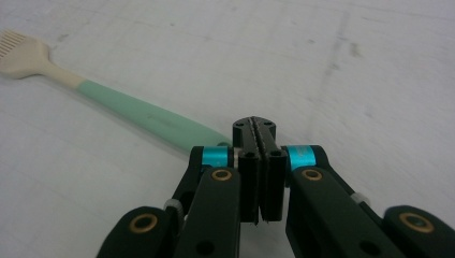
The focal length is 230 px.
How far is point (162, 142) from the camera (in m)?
0.121
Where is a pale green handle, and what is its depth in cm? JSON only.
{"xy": [188, 134], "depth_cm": 11.8}
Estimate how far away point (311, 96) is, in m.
0.124
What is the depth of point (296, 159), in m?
0.078
